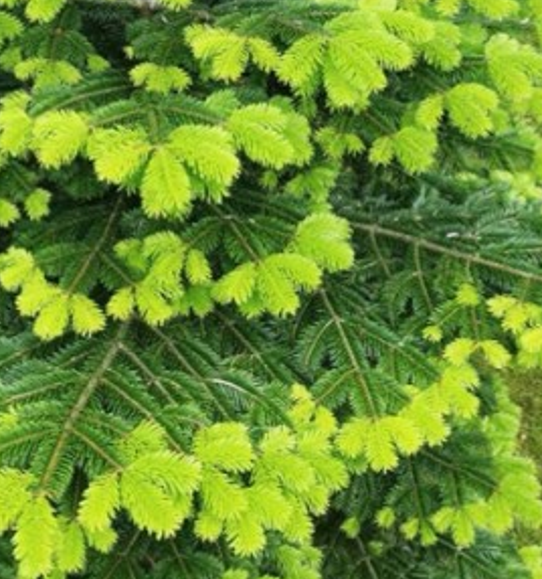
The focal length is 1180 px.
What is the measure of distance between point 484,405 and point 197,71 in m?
0.90

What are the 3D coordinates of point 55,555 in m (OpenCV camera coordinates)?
(-0.32, 0.39, 1.76)

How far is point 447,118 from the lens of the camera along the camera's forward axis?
234 centimetres

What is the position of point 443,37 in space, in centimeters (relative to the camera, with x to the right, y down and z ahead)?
(31, -45, 207)

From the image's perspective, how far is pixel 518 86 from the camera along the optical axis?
7.04ft

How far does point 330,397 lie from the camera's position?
2.01m

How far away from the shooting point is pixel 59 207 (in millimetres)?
2151

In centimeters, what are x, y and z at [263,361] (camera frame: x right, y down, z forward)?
(-1, 12, 208)

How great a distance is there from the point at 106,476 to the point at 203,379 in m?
0.32

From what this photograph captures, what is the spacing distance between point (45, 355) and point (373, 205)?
0.69 meters

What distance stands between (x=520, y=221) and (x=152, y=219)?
0.68 metres

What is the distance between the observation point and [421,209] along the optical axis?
2221mm

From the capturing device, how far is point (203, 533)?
68.4 inches

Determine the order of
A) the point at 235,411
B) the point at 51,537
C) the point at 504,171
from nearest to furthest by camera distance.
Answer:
1. the point at 51,537
2. the point at 235,411
3. the point at 504,171

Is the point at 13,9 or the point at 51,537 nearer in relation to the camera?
the point at 51,537

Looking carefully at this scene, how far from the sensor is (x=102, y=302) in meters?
2.09

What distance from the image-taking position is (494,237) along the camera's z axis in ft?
7.00

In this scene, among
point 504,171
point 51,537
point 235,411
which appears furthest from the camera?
point 504,171

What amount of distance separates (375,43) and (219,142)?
319mm

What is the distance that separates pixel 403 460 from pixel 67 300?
81cm

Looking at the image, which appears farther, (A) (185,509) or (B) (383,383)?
(B) (383,383)

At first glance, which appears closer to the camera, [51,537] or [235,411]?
[51,537]

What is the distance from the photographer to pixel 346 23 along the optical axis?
191 cm
